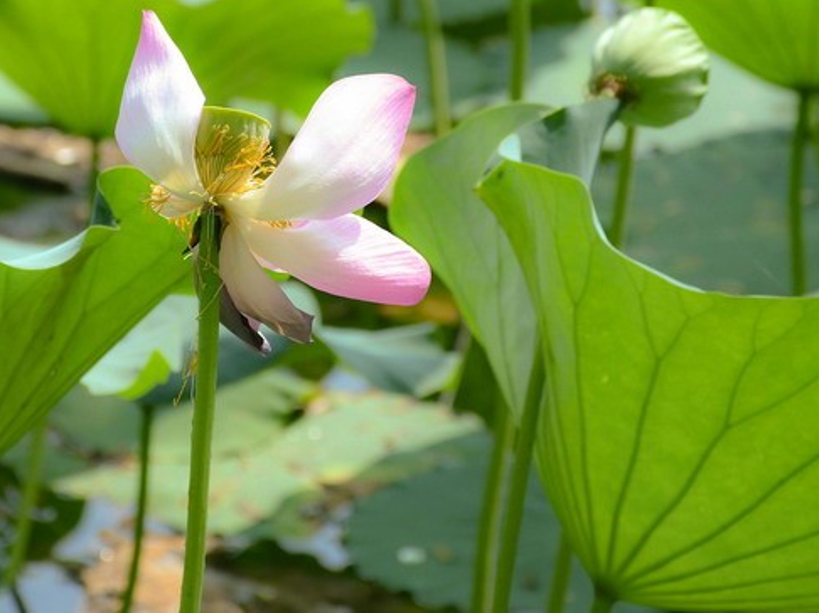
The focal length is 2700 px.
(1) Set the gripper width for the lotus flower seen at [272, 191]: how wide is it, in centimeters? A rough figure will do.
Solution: About 18cm.
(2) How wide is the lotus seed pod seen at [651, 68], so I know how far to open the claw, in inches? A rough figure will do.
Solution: About 3in.
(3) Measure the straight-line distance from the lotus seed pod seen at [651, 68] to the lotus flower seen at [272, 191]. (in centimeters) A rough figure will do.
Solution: About 39cm.
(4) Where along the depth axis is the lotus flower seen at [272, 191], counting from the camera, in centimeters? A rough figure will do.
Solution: About 135cm.
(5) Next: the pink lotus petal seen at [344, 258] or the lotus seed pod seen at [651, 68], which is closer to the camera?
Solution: The pink lotus petal.
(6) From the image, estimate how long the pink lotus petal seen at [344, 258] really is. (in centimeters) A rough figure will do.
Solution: About 10cm.
